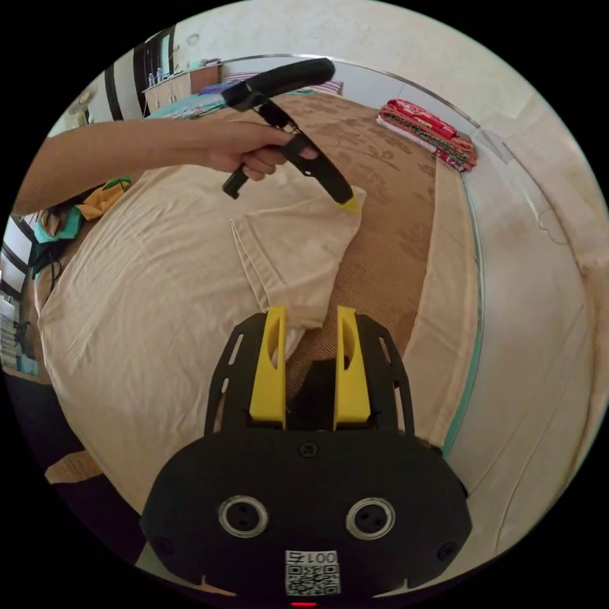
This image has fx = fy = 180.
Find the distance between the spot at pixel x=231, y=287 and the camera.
25.0 centimetres
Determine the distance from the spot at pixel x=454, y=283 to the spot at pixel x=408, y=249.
13.4 centimetres
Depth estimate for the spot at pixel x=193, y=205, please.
28.9 centimetres
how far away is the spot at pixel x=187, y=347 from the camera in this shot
21.8 centimetres
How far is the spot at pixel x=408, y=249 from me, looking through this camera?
31.6 centimetres
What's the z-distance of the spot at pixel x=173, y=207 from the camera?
28.2 centimetres
